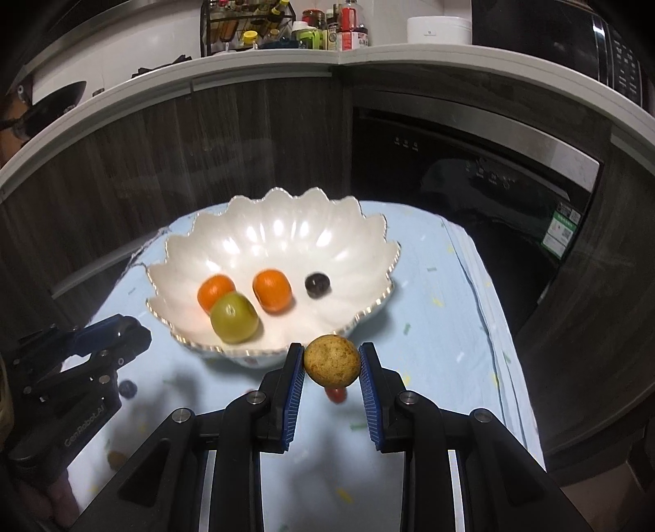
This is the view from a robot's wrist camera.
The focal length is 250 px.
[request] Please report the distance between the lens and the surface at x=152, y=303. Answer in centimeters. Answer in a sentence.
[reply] It's 19.9 centimetres away.
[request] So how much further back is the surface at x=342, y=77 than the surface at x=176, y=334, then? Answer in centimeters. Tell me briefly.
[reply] Roughly 34.9 centimetres.
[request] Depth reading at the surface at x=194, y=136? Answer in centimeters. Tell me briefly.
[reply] 44.3 centimetres, roughly.
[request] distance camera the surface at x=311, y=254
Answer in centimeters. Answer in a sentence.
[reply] It's about 34.7 centimetres away.
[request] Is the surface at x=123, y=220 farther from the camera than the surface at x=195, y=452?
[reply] Yes
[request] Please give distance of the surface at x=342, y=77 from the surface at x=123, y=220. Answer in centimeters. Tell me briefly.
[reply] Straight line: 67.9 centimetres.
